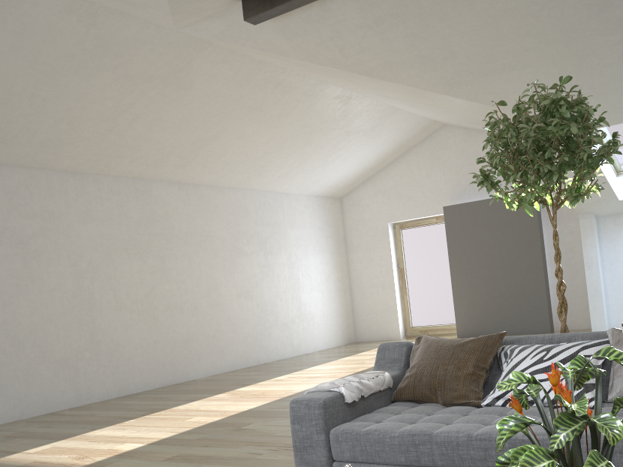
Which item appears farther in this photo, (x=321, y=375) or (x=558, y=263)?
(x=321, y=375)

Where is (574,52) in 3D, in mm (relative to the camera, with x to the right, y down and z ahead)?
(2454, -1693, 6138)

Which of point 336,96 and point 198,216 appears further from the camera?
point 198,216

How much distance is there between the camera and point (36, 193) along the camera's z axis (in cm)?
793

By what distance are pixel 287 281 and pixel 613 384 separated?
8699 millimetres

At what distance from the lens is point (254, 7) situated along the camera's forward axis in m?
6.04

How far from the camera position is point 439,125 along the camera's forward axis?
37.7 ft

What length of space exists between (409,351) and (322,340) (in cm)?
828

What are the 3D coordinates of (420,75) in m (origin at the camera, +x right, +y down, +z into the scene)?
(1.11, -1.60, 6.81)

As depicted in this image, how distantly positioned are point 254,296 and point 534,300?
174 inches

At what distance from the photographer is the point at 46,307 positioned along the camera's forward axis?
780 centimetres

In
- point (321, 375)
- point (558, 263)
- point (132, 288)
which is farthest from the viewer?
point (132, 288)

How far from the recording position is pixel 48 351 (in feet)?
25.4

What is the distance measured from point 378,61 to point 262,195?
470 centimetres

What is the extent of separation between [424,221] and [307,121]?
3518mm

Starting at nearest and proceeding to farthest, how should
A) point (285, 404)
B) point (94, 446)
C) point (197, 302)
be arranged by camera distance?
point (94, 446) < point (285, 404) < point (197, 302)

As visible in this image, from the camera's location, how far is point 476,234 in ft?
35.6

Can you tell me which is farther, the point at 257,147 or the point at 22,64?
the point at 257,147

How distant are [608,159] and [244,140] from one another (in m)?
6.37

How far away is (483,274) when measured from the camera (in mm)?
10738

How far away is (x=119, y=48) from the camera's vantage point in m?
6.68

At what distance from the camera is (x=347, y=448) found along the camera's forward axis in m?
2.84

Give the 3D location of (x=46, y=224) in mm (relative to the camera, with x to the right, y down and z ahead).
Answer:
(-3016, -95, 7971)
